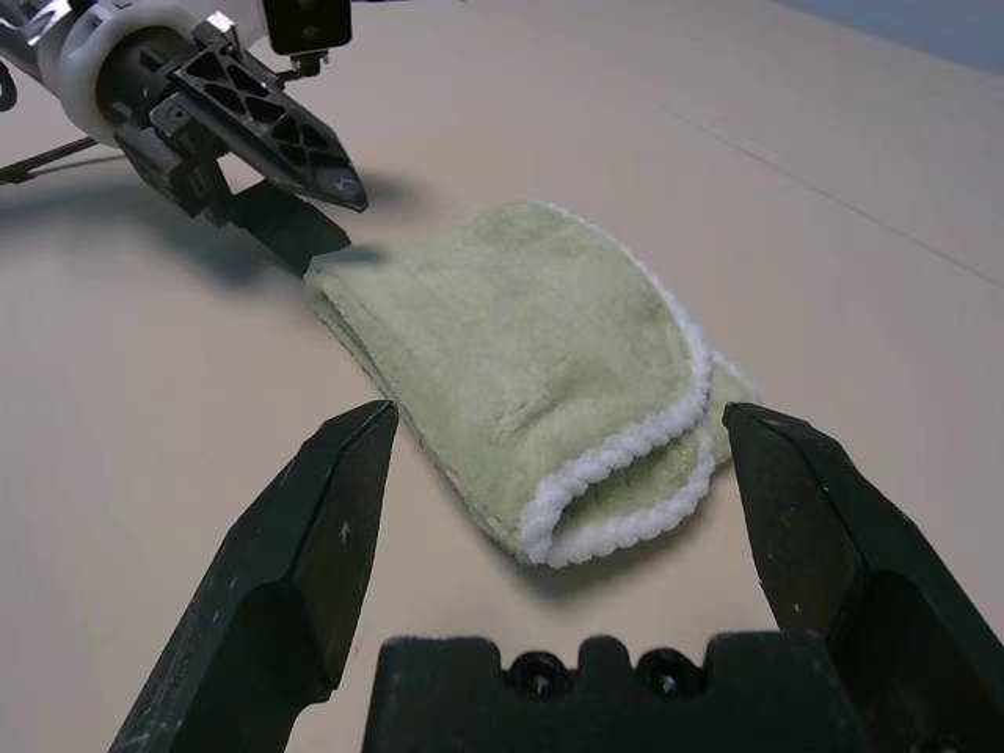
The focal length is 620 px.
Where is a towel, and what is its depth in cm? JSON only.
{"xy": [552, 377], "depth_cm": 20.6}
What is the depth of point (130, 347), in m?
0.25
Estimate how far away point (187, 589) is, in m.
0.18
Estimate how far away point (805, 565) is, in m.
0.09
